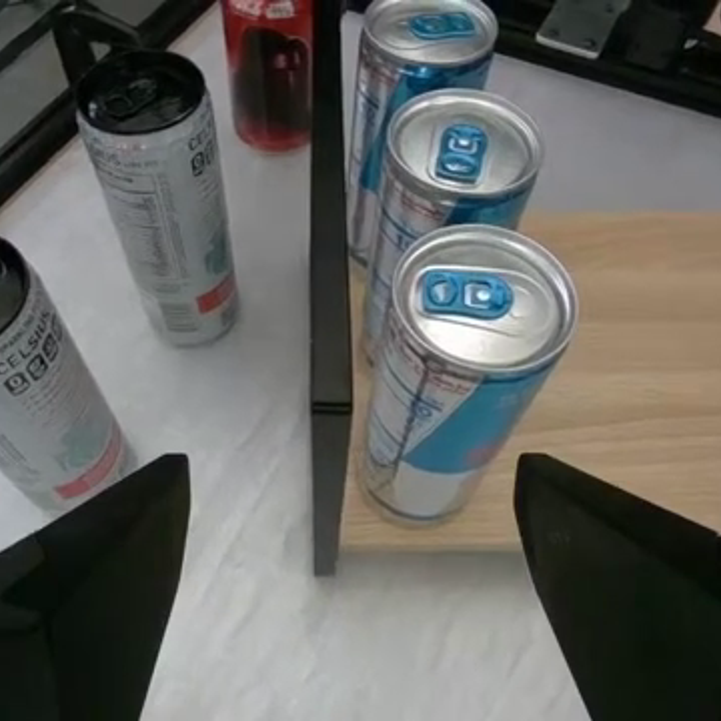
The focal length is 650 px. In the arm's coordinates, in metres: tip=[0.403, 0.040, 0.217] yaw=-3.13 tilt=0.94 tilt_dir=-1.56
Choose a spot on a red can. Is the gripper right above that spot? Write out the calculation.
Red can: at (275, 77)
Spot straight below the gripper: (309, 679)
Offset right in the image: about -0.019 m
Offset up in the image: about 0.350 m
Image right, in the arm's axes = (cos(yaw), sin(yaw)) = (cos(-3.13), sin(-3.13)) = (-1.000, -0.012)
Image up, in the arm's axes = (-sin(yaw), cos(yaw)) = (0.012, -1.000)
Move = offset right * image right + offset up * image up = -0.019 * (-1.000, -0.012) + 0.350 * (0.012, -1.000) = (0.023, -0.350) m
New position = tip + move = (0.403, 0.040) + (0.023, -0.350) = (0.426, -0.310) m
Distance to move = sqrt(0.023^2 + (-0.350)^2) = 0.351 m
Lined up (within 0.02 m)? 0.351 >= 0.02, so no
